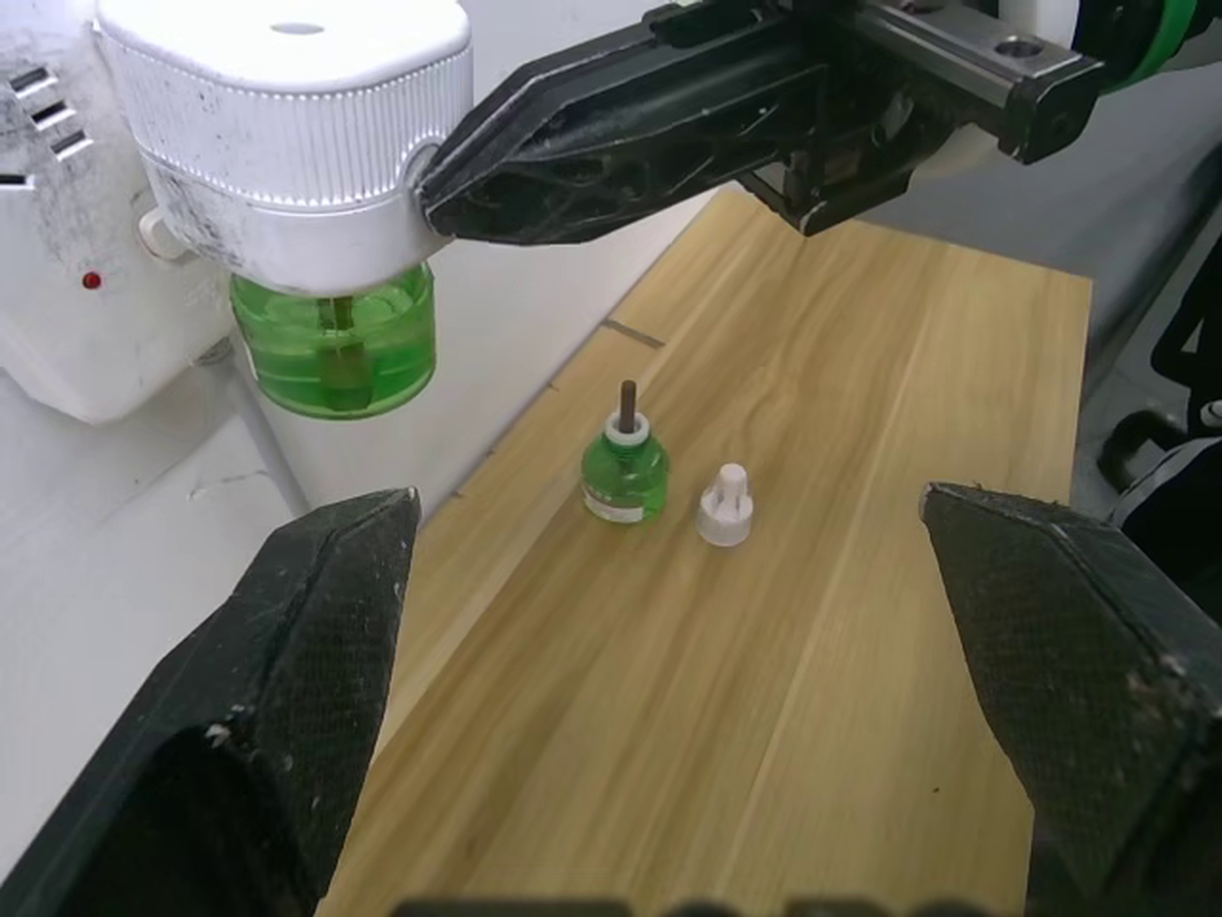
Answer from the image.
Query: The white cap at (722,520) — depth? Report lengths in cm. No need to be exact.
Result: about 36 cm
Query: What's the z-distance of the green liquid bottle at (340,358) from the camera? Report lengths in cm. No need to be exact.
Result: about 16 cm
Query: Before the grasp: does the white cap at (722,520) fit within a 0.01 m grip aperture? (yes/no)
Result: no
